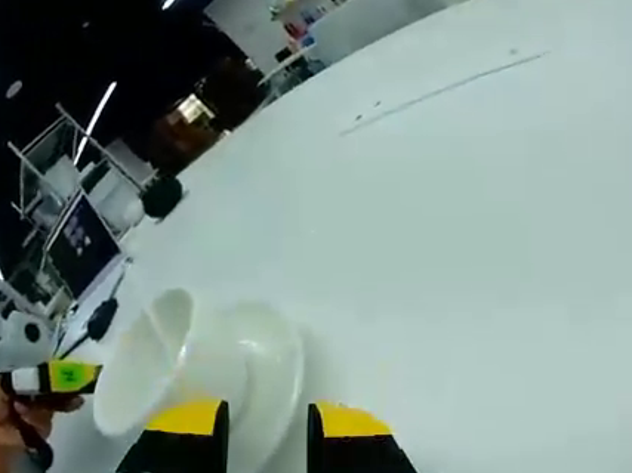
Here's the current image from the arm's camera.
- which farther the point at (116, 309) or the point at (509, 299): the point at (116, 309)
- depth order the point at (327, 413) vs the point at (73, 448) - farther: the point at (73, 448)
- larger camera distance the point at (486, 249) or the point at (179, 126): the point at (179, 126)
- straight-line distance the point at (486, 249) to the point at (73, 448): 505 mm
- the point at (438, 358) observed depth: 130 mm
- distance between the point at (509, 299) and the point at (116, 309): 621 mm
